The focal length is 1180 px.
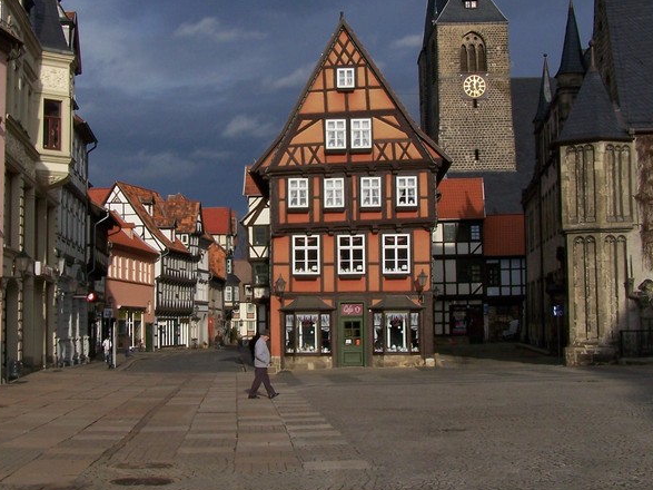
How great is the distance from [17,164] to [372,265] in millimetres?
15990

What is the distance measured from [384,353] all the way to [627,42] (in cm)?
1698

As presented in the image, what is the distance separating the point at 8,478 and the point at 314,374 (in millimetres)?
28254

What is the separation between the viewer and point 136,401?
87.6ft

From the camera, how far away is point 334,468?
14.4m

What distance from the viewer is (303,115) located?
4890 cm

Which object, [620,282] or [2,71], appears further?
[620,282]

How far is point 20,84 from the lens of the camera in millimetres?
38836

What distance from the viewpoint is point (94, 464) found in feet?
48.9

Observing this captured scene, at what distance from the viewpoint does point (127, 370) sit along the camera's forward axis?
4602 cm

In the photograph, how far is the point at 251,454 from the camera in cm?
1610

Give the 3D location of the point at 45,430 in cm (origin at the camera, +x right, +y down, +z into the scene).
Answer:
(-459, 301, 1923)

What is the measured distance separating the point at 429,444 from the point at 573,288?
101ft

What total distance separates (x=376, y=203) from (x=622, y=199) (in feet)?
31.7

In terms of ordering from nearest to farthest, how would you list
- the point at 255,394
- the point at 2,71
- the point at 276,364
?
the point at 255,394 → the point at 2,71 → the point at 276,364

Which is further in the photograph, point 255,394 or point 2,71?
point 2,71

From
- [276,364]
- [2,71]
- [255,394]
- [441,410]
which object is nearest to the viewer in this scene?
[441,410]

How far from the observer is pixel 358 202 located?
158ft

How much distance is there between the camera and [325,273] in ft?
157

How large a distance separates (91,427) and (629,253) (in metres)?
30.6

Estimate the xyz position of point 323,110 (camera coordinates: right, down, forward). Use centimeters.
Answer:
(-14, -558, 4885)

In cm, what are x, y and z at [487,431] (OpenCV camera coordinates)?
(247, 285, 1829)

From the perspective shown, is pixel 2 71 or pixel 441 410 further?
pixel 2 71
